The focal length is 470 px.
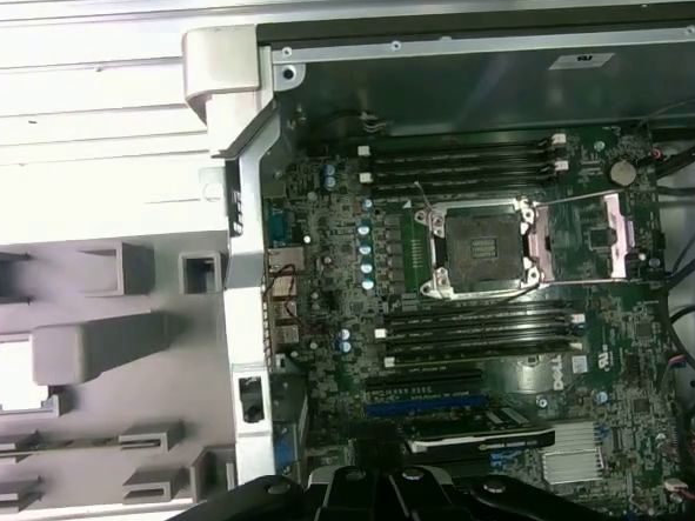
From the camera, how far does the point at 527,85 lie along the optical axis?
284 millimetres

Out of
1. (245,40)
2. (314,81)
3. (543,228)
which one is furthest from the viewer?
(543,228)

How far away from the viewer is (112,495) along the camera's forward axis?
356 millimetres

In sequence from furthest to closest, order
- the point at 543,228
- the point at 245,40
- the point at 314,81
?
the point at 543,228 > the point at 314,81 > the point at 245,40

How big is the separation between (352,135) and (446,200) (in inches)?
3.47

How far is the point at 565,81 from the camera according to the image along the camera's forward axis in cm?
28.2

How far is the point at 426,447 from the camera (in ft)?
0.932

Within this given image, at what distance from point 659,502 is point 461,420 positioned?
189 mm

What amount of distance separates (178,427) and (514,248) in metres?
0.294

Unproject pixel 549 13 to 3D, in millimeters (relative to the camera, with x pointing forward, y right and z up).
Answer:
(216, 94, 115)

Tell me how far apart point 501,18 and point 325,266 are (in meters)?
0.205

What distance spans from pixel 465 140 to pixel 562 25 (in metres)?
0.149

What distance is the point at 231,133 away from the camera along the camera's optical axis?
0.694 feet

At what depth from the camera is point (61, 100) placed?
0.376 metres

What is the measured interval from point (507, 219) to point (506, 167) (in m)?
0.041

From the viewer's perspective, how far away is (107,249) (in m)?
0.335

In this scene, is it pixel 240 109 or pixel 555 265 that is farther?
pixel 555 265

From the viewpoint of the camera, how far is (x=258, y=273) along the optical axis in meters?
0.211

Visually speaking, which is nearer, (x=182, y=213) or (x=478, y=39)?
(x=478, y=39)

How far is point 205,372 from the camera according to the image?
36.3 cm

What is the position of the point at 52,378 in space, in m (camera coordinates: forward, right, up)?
(0.225, -0.144, -0.058)

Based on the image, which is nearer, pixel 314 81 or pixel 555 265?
pixel 314 81

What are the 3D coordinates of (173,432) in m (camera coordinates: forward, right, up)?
(0.348, -0.131, -0.129)
